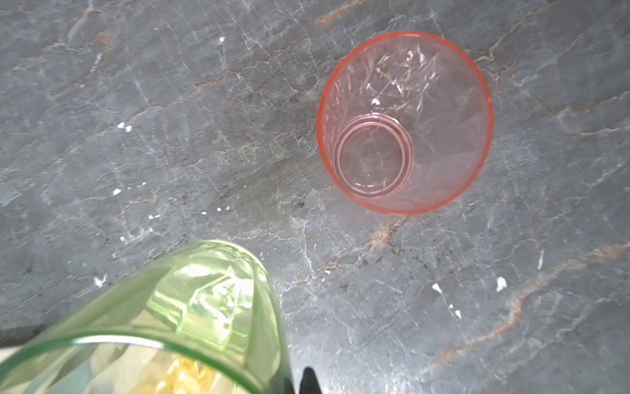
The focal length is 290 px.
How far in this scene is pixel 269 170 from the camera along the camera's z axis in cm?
23.7

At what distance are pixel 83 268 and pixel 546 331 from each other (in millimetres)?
383

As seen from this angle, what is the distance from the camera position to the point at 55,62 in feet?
0.81

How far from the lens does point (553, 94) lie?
0.771 ft

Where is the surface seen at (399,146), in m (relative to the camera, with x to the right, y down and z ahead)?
(0.065, -0.036, 0.234)

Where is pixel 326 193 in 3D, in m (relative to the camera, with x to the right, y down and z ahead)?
(0.008, -0.002, 0.235)

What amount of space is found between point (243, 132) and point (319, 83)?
0.07m

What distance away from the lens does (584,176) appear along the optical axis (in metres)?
0.23

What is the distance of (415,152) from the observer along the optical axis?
0.763 ft

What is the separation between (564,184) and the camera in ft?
0.76

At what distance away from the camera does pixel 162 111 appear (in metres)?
0.24

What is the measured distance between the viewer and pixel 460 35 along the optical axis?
0.783 feet

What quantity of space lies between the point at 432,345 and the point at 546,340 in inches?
3.31

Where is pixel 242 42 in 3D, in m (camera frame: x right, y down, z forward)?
(-0.061, -0.118, 0.242)

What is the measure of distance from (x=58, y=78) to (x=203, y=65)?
0.435ft

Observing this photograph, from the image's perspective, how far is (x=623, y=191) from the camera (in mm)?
230

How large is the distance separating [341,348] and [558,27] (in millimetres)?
283

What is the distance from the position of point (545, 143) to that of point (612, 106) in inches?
2.04
